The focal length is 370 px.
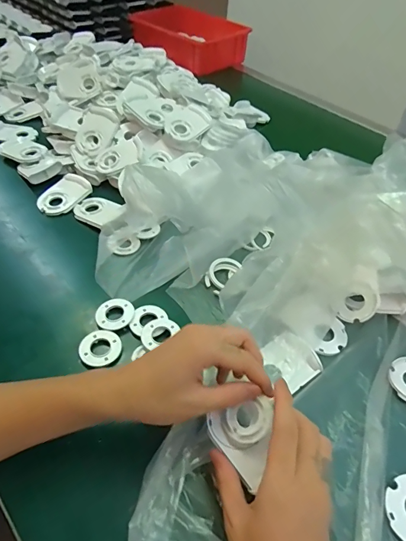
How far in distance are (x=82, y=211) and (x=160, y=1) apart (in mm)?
971

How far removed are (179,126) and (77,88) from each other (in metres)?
0.25

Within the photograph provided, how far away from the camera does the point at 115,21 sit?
1123 mm

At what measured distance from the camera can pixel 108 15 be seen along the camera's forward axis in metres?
1.10

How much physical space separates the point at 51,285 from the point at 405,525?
437 mm

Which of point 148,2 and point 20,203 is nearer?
point 20,203

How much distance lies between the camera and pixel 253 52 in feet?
5.55

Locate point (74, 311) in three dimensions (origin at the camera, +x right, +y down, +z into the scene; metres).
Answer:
(-0.151, 0.048, 0.439)

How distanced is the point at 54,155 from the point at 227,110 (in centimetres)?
37.0

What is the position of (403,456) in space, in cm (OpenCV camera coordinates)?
(19.2, 17.8, 35.7)

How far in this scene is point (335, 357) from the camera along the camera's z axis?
0.43 metres

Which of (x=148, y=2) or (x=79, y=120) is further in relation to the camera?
(x=148, y=2)

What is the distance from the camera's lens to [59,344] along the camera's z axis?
1.343 feet

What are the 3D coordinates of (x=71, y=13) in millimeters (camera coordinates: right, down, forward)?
(-359, -704, 1026)

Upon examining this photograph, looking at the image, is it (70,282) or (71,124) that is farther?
(71,124)

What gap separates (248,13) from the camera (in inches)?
61.21

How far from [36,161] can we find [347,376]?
1.921ft

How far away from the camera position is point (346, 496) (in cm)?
33.2

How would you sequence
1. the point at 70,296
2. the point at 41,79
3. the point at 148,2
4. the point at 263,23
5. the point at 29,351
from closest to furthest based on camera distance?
the point at 29,351, the point at 70,296, the point at 41,79, the point at 148,2, the point at 263,23

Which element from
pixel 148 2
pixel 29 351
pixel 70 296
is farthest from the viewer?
pixel 148 2

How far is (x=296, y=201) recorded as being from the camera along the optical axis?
530mm

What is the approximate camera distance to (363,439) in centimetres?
36.1

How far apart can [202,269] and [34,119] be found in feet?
1.76
